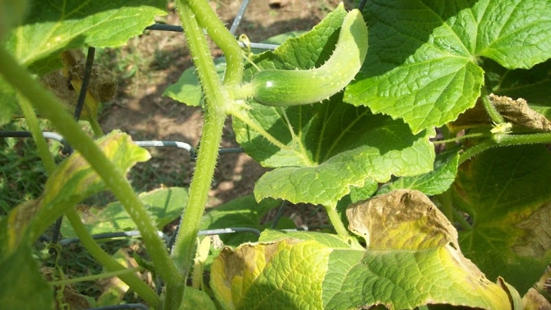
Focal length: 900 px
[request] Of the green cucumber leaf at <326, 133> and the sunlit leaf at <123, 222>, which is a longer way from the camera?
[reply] The sunlit leaf.
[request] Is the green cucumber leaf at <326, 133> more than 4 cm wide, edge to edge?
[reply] Yes.
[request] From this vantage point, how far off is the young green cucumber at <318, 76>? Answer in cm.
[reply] 42.6 cm.
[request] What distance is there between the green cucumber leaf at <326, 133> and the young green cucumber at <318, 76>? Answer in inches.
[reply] 3.1 in.
